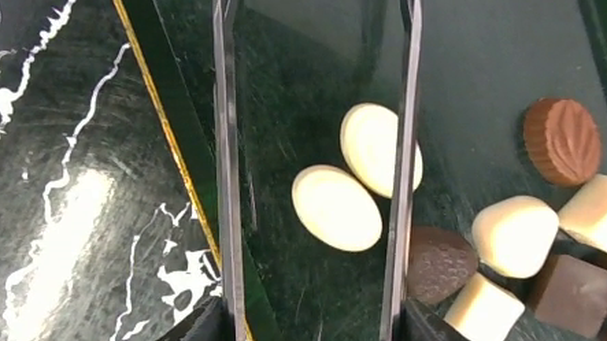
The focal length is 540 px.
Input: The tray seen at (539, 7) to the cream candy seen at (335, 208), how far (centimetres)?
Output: 11.5 centimetres.
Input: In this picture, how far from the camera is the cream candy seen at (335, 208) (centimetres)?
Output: 20.5 centimetres.
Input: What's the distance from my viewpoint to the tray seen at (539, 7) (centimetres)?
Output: 21.1 centimetres.
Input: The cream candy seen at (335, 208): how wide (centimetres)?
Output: 2.6 centimetres.
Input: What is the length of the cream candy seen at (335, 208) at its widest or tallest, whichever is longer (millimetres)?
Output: 40 millimetres.
